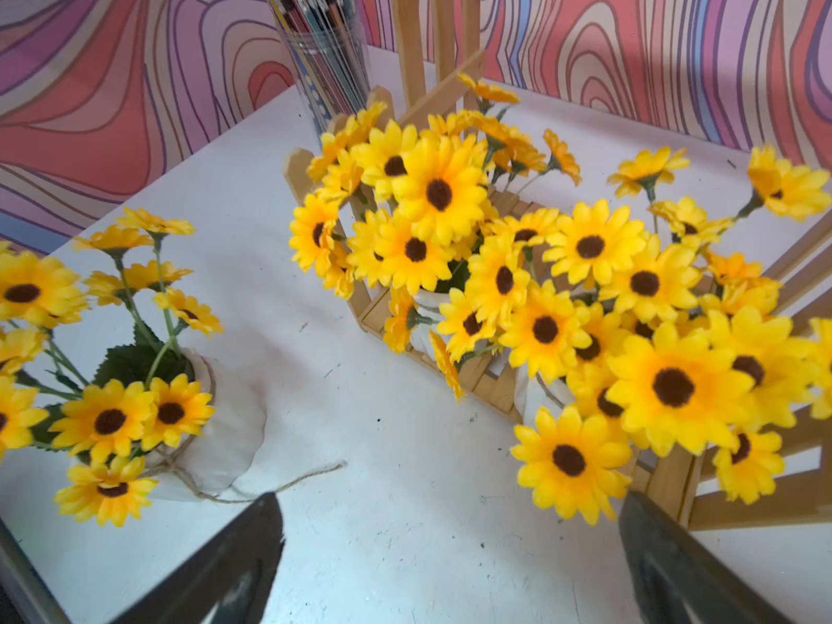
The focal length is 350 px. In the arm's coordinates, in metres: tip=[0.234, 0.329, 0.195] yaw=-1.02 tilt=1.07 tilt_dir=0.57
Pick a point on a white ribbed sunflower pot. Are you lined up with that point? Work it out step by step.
White ribbed sunflower pot: at (216, 456)
Where the gripper would land, going straight down: (463, 548)
Gap right in the picture ~ -0.170 m
Gap up in the picture ~ 0.047 m
Picture right, in the arm's axes = (cos(yaw), sin(yaw)) = (cos(-1.02), sin(-1.02)) = (0.523, -0.852)
Picture up, in the arm's axes = (-sin(yaw), cos(yaw)) = (0.852, 0.523)
Move = gap right * picture right + gap up * picture up = -0.170 * (0.523, -0.852) + 0.047 * (0.852, 0.523) = (-0.049, 0.169) m
Goal = tip + move = (0.234, 0.329) + (-0.049, 0.169) = (0.185, 0.498) m
Distance to move = sqrt((-0.049)**2 + 0.169**2) = 0.176 m
Lined up (within 0.02 m)? 0.176 >= 0.02, so no
